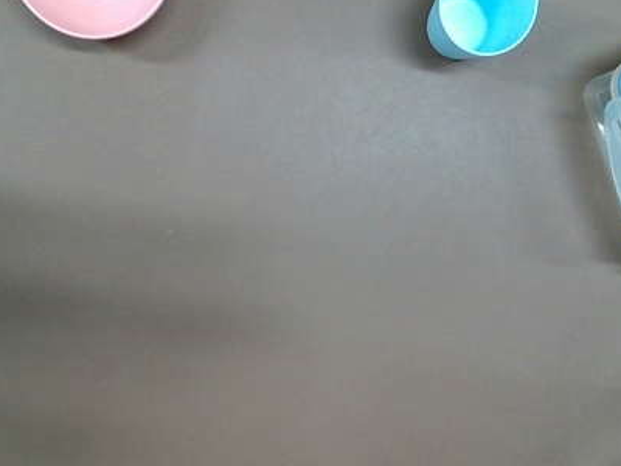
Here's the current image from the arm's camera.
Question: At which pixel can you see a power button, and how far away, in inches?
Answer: I don't see any power button in this image.

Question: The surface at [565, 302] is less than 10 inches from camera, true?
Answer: No

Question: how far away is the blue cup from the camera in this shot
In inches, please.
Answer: It's about 21.0 inches away.

